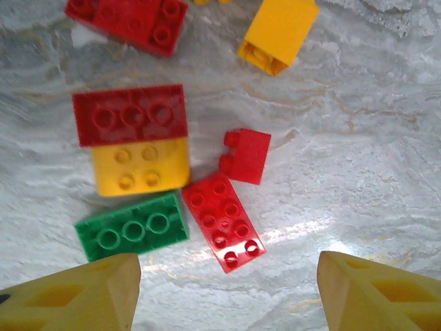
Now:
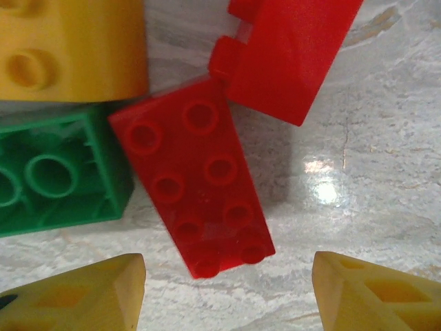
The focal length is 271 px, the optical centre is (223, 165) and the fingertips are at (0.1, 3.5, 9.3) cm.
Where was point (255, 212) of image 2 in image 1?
[252, 230]
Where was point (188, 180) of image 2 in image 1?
[217, 217]
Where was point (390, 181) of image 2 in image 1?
[321, 207]
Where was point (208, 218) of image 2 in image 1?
[229, 235]
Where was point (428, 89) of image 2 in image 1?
[323, 159]
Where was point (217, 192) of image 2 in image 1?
[232, 221]
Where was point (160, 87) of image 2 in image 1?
[197, 177]
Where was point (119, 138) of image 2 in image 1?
[187, 201]
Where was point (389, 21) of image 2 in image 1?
[294, 134]
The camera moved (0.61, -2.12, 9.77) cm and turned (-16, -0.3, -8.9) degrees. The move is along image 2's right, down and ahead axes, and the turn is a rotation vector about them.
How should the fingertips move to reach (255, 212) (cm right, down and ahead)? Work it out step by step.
Match in image 1: (252, 230)
Lens distortion: small
Without the rotation = (252, 230) rotated by (16, 0.3, 8.9) degrees = (248, 157)
Disparity in y = 157 - 212 = -55 px
Pixels from centre = 157 - 165 = -8 px
Depth = (focal length * move down - pixels from centre * move ahead) / disparity = (271 * (-2.12) - (-8) * 9.77) / (-55) = (-574.52 - (-78.16)) / (-55) = -496.36 / (-55) = 9.0 cm
Right of the camera = (x - centre x) * depth / focal length = (255 - 223) * 9.0 / 271 = 1.1 cm
Down from the camera = (y - centre y) * depth / focal length = (212 - 165) * 9.0 / 271 = 1.6 cm
Offset = (right, down, depth) - fingertips = (1.1, 1.6, 9.0) - (0.1, 3.5, 9.3) = (1.0, -1.9, -0.3) cm
Between the fingers? no
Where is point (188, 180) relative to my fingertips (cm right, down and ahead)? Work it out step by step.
Match in image 1: (217, 217)
Lens distortion: small
Without the rotation = (217, 217) rotated by (16, 0.3, 8.9) degrees = (216, 140)
Disparity in y = 140 - 180 = -40 px
Pixels from centre = 140 - 165 = -25 px
Depth = (focal length * move down - pixels from centre * move ahead) / disparity = (271 * (-2.12) - (-25) * 9.77) / (-40) = (-574.52 - (-244.25)) / (-40) = -330.27 / (-40) = 8.3 cm
Right of the camera = (x - centre x) * depth / focal length = (188 - 223) * 8.3 / 271 = -1.1 cm
Down from the camera = (y - centre y) * depth / focal length = (180 - 165) * 8.3 / 271 = 0.5 cm
Offset = (right, down, depth) - fingertips = (-1.1, 0.5, 8.3) - (0.1, 3.5, 9.3) = (-1.2, -3.0, -1.0) cm
Between the fingers? no
